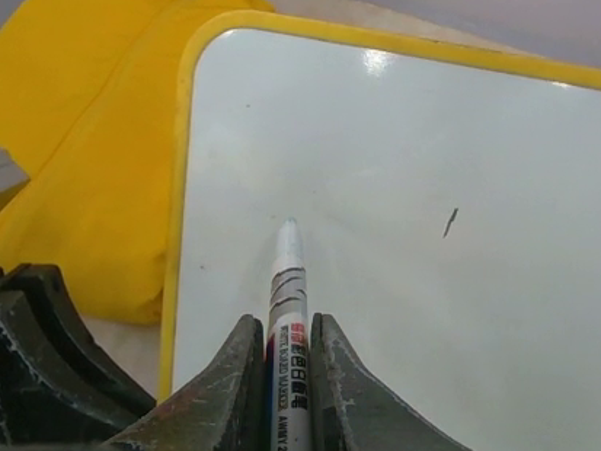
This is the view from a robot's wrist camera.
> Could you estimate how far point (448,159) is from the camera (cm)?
About 20.9 cm
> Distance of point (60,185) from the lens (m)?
About 0.432 m
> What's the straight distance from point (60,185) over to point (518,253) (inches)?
About 12.9 in
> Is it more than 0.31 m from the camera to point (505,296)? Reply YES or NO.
NO
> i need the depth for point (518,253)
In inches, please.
About 8.3 in
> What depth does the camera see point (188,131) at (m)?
About 0.231 m
